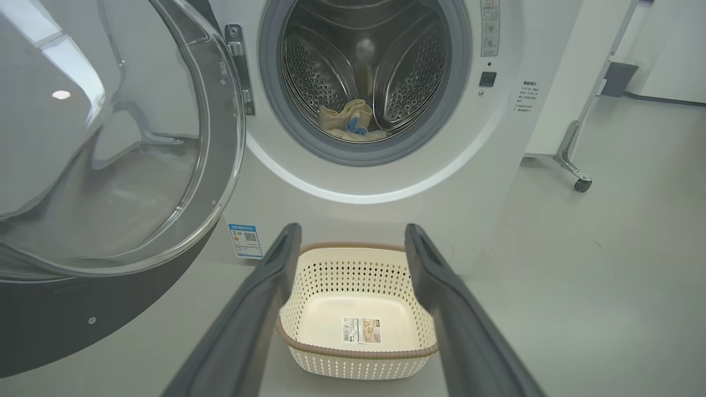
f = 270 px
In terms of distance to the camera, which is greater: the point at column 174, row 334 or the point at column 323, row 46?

point at column 323, row 46

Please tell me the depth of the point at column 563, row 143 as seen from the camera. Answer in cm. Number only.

114

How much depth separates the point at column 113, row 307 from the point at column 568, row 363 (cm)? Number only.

22

